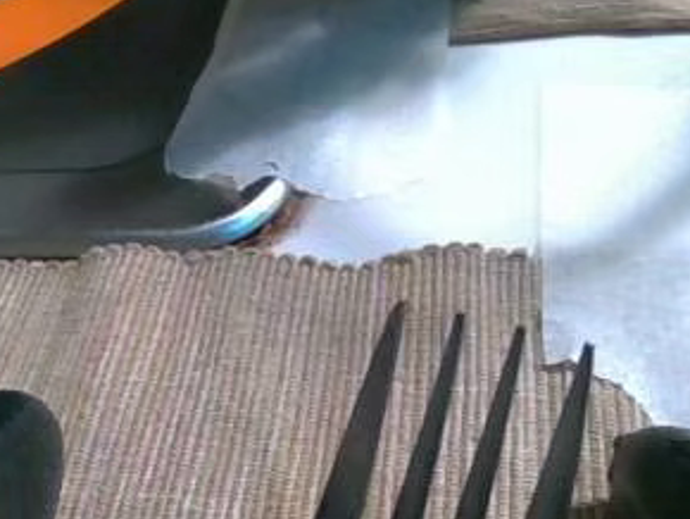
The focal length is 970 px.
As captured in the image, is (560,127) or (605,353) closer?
(605,353)

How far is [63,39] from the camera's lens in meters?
0.21

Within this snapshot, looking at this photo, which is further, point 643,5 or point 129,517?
point 643,5

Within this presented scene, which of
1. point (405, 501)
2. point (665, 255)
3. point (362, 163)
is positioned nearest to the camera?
point (405, 501)

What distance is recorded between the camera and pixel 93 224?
0.15 m

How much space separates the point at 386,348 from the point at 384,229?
2.5 cm

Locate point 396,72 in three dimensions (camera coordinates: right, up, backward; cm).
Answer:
(0.9, 3.2, -17.8)

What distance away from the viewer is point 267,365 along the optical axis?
0.13m

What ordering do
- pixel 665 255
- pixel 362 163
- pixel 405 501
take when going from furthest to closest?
pixel 362 163 > pixel 665 255 > pixel 405 501

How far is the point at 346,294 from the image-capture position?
13.7cm

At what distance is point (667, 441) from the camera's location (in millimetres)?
93

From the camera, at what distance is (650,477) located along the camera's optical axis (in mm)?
93

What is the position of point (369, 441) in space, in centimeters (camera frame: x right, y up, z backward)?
(0.3, -2.3, -11.7)

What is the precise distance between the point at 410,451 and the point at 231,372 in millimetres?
27

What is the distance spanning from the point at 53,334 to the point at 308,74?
0.230ft

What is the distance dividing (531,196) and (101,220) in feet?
0.22

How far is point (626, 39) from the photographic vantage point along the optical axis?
0.18 meters

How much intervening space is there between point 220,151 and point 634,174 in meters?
0.07

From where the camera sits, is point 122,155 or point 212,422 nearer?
point 212,422

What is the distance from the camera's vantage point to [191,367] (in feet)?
0.42

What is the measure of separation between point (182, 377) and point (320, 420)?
0.02 meters

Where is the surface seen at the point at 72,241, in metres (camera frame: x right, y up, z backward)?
(-0.043, 0.003, -0.151)

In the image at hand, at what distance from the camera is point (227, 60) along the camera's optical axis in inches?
7.29
